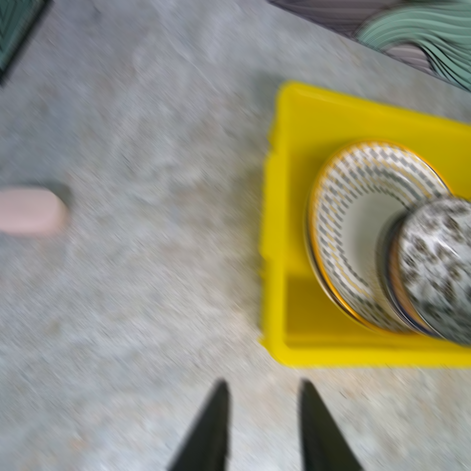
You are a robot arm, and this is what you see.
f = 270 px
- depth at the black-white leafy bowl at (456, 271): 0.270 m
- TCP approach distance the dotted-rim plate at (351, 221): 0.228 m
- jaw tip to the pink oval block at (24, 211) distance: 0.281 m
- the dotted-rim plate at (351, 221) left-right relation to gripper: Right
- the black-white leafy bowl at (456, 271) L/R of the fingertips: Right
